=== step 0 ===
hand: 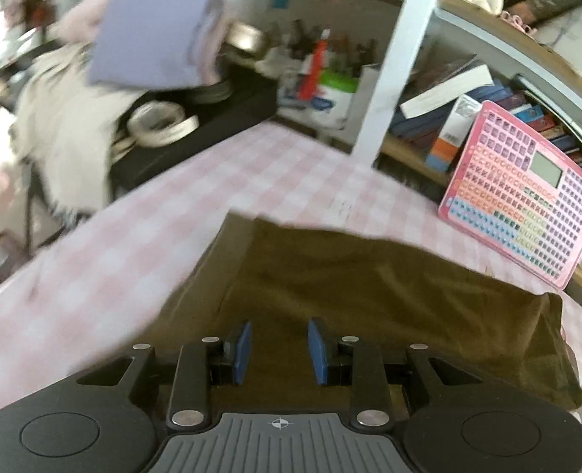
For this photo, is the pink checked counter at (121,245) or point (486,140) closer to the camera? Looking at the pink checked counter at (121,245) and point (486,140), the camera sits closer to the pink checked counter at (121,245).
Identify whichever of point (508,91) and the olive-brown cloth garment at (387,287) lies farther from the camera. Out of point (508,91) and the olive-brown cloth garment at (387,287), the one further from the camera is point (508,91).
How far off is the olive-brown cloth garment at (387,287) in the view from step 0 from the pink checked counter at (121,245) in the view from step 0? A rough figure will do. The pink checked counter at (121,245) in the view from step 0 and the olive-brown cloth garment at (387,287) in the view from step 0 are 270 mm apart.
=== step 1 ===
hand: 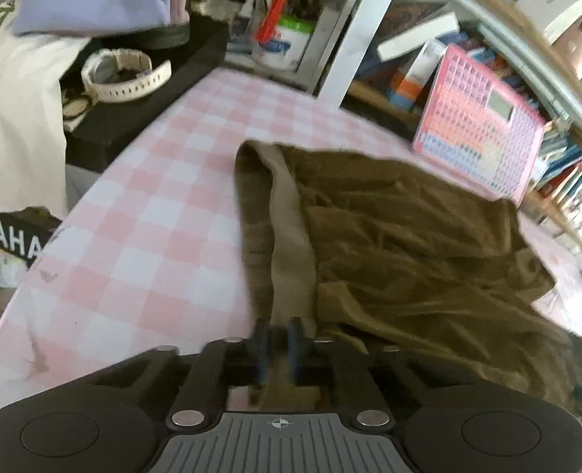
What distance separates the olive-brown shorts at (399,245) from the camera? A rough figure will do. The olive-brown shorts at (399,245) is at a depth of 273 mm.
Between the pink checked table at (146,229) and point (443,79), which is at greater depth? Looking at the pink checked table at (146,229) and point (443,79), the one further back is point (443,79).
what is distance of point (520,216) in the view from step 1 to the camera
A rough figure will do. Seen from the camera, point (520,216) in the view from step 1 lies at a depth of 563 mm.
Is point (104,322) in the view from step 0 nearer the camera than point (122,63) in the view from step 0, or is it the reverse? Looking at point (104,322) in the view from step 0 and point (122,63) in the view from step 0, the camera sits closer to point (104,322) in the view from step 0.
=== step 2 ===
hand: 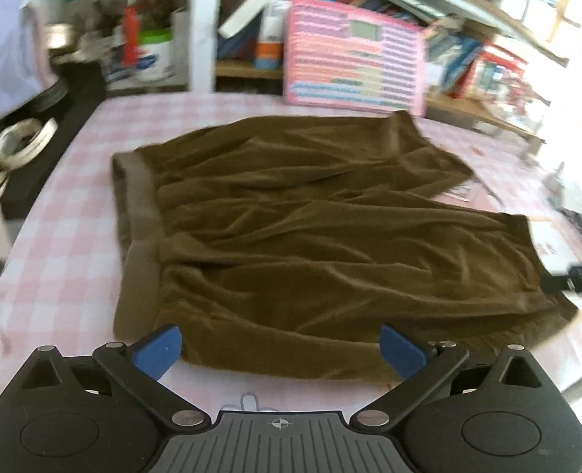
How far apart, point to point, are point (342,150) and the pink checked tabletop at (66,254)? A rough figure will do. The distance from point (342,150) to the pink checked tabletop at (66,254) is 365 mm.
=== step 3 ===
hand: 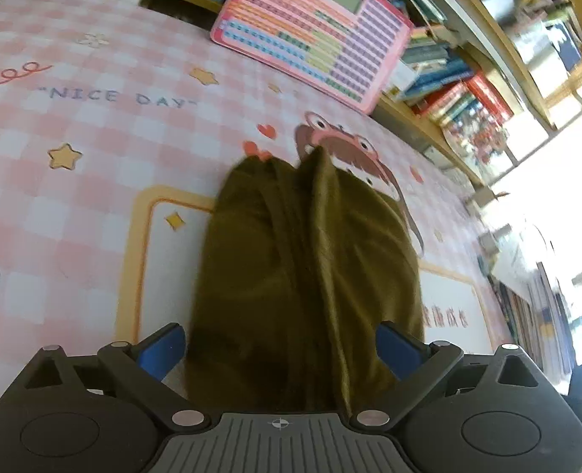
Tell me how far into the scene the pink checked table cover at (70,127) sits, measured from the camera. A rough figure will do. The distance between the lens and the pink checked table cover at (70,127) is 193 mm.
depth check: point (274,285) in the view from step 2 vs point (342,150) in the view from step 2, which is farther Comparing point (342,150) in the view from step 2 and point (274,285) in the view from step 2, the more distant object is point (342,150) in the view from step 2.
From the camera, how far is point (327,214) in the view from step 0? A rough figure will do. The estimated depth of point (327,214) in the view from step 0 from the camera is 406 mm.
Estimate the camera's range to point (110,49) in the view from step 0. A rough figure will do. Relative to the camera, point (110,49) in the view from step 0 sits at a depth of 339 mm.
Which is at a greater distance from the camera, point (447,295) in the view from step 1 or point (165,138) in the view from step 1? From the camera's viewpoint, the farther of point (447,295) in the view from step 1 and point (165,138) in the view from step 1 is point (165,138) in the view from step 1.
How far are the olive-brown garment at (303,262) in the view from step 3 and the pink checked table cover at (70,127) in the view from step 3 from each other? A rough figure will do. The pink checked table cover at (70,127) in the view from step 3 lies at a distance from the olive-brown garment at (303,262) in the view from step 3 of about 206 mm.
